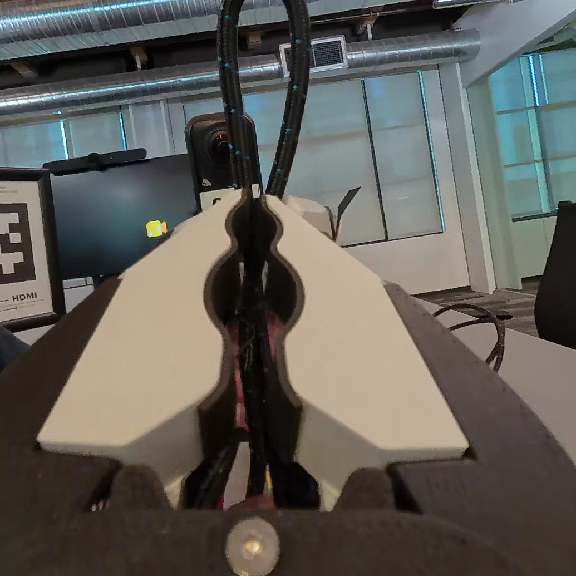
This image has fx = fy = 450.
- Quick one: depth of the point at (46, 255)? No need to be exact.
- 85 centimeters
- Quick one: depth of the point at (23, 211)? No need to be exact.
- 81 centimeters
- Guess how far the point at (18, 16) is from the lens. No need to be exact.
- 286 centimeters
